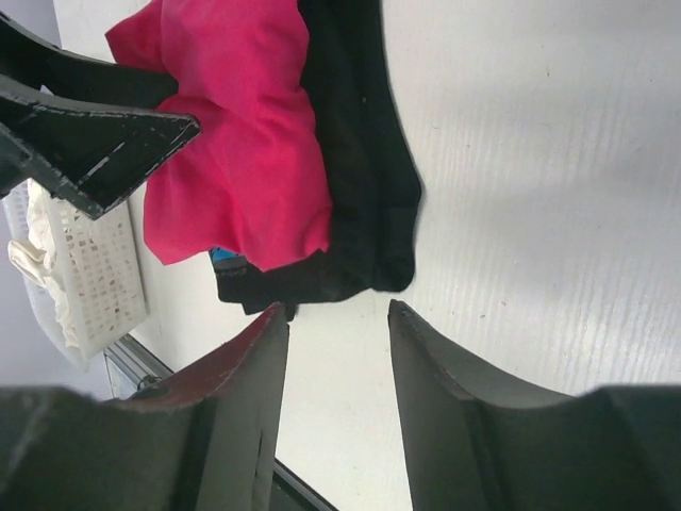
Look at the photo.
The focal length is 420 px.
Query: Report the depth value at the spot at [341, 77].
Result: 25.7 centimeters
Query: Along the viewing direction, how far away is the spot at [203, 257]?
Result: 46.7 centimeters
Query: With the spot at [293, 36] as zero, what's the depth of the spot at [29, 348]?
Result: 51.4 centimeters
Query: Nearer to camera: the spot at [289, 194], or the spot at [531, 139]?
Result: The spot at [531, 139]
Query: Is the spot at [350, 96] more distant from the camera than 10 centimeters?
Result: Yes
Query: How far apart, point to point, are the spot at [29, 348] and the spot at [350, 96]?
Result: 80.4 centimeters
Query: need distance the spot at [341, 77] to the spot at [531, 139]
Result: 12.0 centimeters
